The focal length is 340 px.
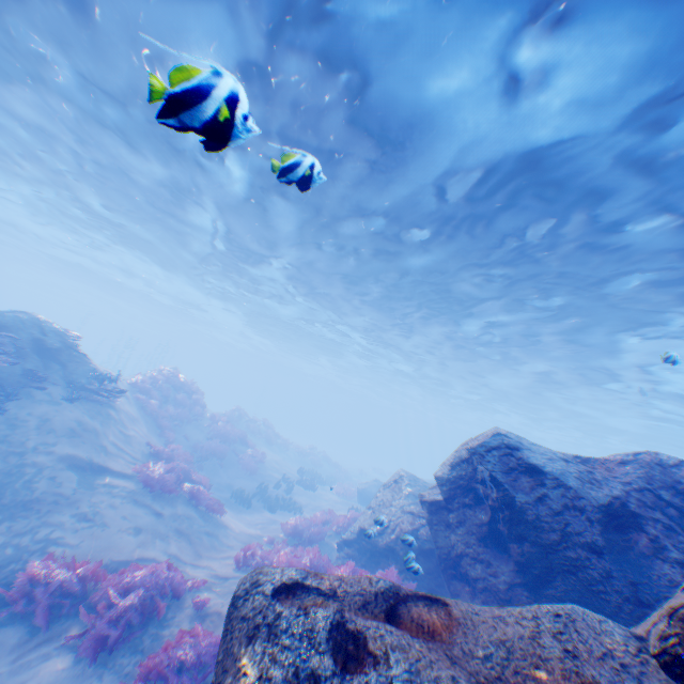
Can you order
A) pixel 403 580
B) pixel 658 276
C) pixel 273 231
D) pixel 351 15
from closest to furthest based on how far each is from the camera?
pixel 351 15 → pixel 403 580 → pixel 658 276 → pixel 273 231

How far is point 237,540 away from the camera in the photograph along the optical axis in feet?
38.0

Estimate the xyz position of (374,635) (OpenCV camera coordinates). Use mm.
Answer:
(267, 2401, 2799)

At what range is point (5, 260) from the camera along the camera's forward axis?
178 feet

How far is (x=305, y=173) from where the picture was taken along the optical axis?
384 cm

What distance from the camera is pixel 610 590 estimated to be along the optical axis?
489 cm

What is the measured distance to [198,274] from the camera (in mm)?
29297

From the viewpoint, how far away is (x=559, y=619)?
2.82 m

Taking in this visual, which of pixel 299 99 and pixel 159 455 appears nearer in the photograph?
pixel 299 99

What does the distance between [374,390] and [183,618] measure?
200ft

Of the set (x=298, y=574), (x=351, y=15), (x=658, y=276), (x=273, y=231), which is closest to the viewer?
(x=298, y=574)

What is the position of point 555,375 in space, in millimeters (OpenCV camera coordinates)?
(16063, 2536, 25766)

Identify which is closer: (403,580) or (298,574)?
(298,574)

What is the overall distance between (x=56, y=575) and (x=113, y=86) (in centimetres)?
1431

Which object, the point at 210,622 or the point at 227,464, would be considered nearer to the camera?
the point at 210,622

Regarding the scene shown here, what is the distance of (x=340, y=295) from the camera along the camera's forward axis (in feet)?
77.8

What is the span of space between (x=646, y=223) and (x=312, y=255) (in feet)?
46.2

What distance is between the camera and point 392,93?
8844 mm

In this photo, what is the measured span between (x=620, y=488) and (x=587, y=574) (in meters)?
1.48

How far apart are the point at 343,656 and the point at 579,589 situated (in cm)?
445

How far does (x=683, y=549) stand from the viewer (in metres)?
4.74

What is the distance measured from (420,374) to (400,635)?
38.2m

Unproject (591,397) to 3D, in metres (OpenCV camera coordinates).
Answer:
(20.43, 4.51, 28.00)
